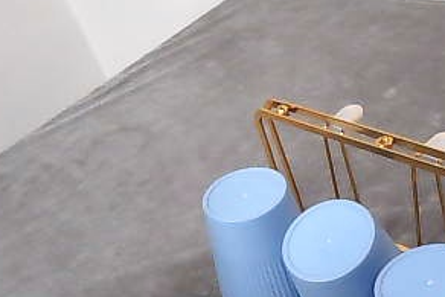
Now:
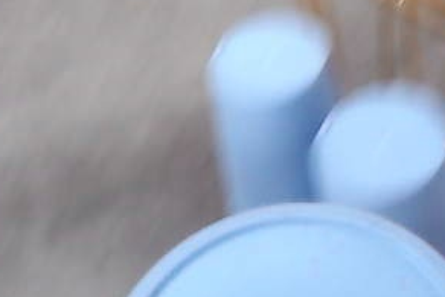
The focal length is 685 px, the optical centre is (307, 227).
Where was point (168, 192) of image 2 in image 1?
out of view
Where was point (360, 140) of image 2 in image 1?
[315, 238]
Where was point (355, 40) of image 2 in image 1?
[319, 184]
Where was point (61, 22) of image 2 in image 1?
[75, 210]
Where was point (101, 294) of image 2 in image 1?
out of view
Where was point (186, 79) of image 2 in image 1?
[184, 237]
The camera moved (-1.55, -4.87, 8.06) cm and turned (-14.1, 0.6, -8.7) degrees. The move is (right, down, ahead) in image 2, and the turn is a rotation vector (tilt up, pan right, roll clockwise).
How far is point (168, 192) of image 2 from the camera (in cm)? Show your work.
In image 1: out of view, so can't triangulate
Depth by eye ≈ 47.9 cm
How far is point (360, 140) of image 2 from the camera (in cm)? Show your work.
In image 1: (315, 238)
Lens distortion: small
Corrected for the turn = (315, 238) rotated by (14.1, -0.6, 8.7) degrees = (319, 68)
Parallax in y = 68 - 140 = -72 px
Pixels from centre = 68 - 227 = -159 px
Depth = (focal length · move down - pixels from centre · move ahead) / parallax = (685 · (-4.87) - (-159) · 8.06) / (-72) = (-3335.95 - (-1281.54)) / (-72) = -2054.41 / (-72) = 28.5 cm
